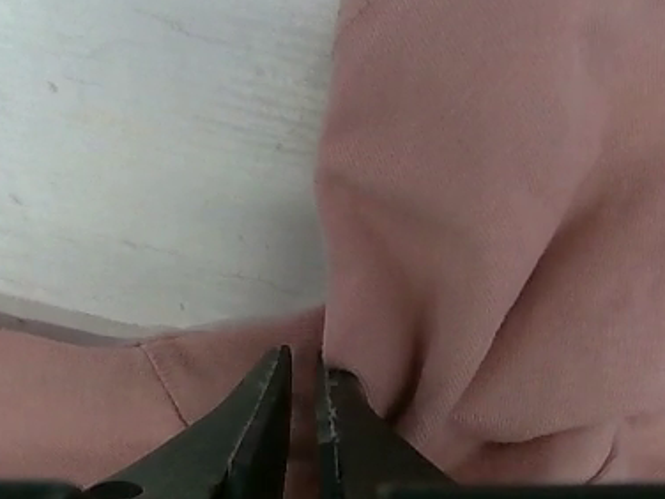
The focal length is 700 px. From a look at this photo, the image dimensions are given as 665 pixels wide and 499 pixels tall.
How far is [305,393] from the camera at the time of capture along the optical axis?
6.08 inches

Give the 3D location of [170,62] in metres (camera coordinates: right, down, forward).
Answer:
(-0.034, -0.039, 0.147)

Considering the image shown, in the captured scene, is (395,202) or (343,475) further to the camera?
(395,202)

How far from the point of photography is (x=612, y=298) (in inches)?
5.60

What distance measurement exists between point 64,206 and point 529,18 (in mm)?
106

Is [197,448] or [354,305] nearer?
[197,448]

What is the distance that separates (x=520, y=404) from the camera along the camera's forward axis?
0.15 metres

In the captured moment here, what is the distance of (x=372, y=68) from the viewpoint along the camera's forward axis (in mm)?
141

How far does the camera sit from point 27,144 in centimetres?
15.3

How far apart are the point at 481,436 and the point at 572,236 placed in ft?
0.16

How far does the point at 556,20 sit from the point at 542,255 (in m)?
0.05

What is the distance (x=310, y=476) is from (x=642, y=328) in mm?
79

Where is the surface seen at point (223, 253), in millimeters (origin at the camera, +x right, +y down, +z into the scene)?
(-24, 1, 155)

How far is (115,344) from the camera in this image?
0.16 metres

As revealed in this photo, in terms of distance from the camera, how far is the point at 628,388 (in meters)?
0.14

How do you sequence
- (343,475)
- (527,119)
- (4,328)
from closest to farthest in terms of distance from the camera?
(343,475) → (527,119) → (4,328)

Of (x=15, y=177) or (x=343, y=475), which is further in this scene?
(x=15, y=177)

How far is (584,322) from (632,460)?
0.04 metres

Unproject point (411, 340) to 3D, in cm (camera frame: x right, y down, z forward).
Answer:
(1.7, 1.9, 14.6)

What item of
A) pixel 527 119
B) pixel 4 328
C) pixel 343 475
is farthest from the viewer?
pixel 4 328

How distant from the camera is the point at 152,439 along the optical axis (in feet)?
0.54

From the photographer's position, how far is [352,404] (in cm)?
11.0

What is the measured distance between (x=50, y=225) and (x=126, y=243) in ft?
0.06
